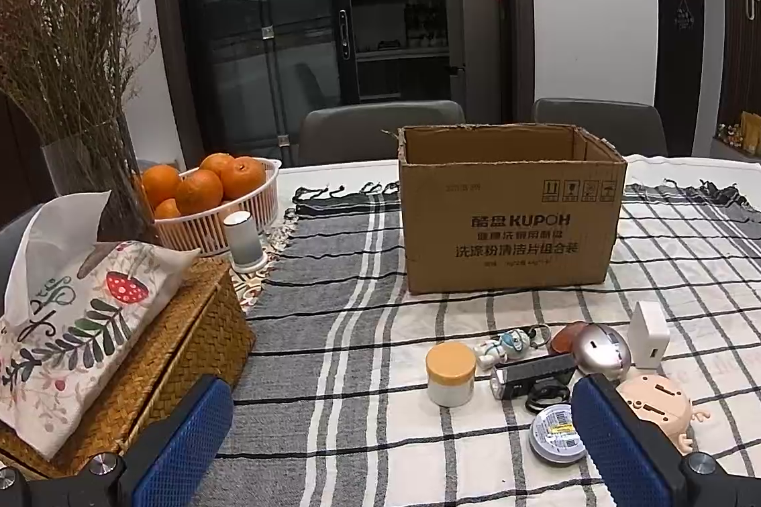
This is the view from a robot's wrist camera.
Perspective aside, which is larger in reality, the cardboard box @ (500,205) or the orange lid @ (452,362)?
The cardboard box.
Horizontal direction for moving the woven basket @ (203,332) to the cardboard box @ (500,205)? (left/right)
Right.
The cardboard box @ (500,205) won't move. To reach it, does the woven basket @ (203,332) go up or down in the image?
Up.
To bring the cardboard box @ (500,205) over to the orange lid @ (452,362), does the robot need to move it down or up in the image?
Down.
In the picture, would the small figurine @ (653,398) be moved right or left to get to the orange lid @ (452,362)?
Left.
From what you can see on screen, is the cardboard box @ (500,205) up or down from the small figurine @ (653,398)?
Up.
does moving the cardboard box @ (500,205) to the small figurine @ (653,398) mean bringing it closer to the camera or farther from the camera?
Closer.
